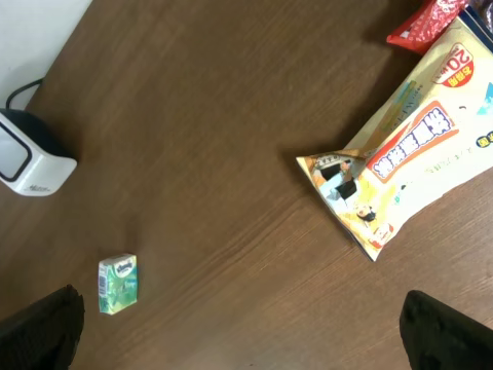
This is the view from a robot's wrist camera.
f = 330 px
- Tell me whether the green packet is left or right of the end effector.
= left
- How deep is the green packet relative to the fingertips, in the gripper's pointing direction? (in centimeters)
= 30.1
